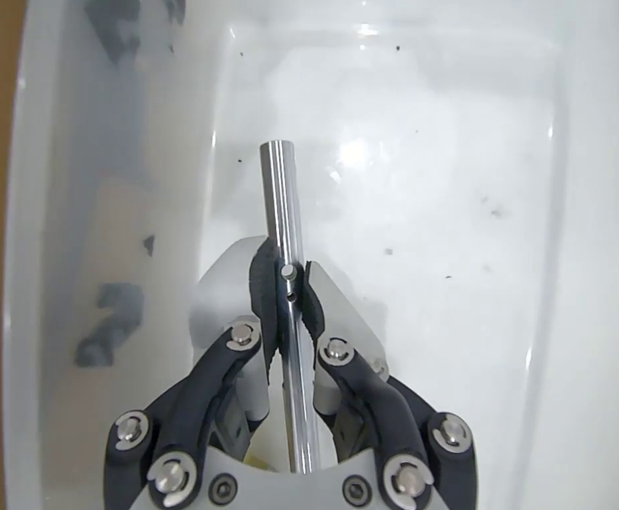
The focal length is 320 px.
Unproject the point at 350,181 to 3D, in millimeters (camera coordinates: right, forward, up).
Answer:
(20, 160, 36)

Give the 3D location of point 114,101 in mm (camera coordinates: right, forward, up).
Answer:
(-61, 94, 48)

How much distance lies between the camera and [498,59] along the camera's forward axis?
0.526 ft

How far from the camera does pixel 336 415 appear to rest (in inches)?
3.47

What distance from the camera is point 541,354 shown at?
15.8 centimetres

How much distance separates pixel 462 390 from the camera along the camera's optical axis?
0.520 ft

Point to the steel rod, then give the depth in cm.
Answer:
(280, 197), 12.1 cm

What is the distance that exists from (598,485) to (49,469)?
0.805 ft

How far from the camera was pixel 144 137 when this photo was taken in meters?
0.111

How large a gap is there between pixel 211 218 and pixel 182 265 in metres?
0.029

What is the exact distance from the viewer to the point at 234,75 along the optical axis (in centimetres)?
16.0

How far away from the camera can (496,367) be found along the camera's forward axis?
15.8 centimetres

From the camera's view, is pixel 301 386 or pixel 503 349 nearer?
pixel 301 386

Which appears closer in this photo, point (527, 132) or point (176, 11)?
point (176, 11)

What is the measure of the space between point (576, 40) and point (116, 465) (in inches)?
9.99

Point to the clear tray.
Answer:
[557, 257]

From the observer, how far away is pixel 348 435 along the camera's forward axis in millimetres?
83

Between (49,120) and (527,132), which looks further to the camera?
(527,132)

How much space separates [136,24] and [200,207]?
7.7cm
